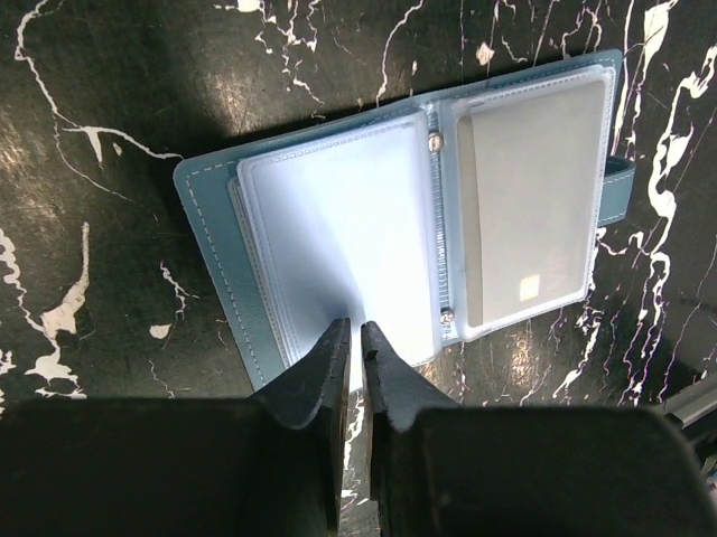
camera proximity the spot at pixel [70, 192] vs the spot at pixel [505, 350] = The spot at pixel [70, 192].
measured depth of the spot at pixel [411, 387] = 9cm.
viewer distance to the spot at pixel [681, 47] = 18cm.
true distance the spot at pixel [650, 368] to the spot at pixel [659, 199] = 13cm.
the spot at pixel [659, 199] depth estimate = 21cm.
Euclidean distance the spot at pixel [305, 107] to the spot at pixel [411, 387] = 8cm.
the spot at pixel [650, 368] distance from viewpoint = 29cm.
